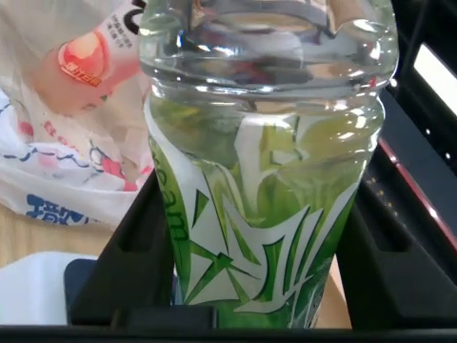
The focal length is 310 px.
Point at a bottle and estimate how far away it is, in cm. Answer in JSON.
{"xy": [270, 70], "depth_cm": 7.1}
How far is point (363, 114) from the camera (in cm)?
7.6
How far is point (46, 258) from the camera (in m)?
0.156
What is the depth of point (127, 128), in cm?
43.2
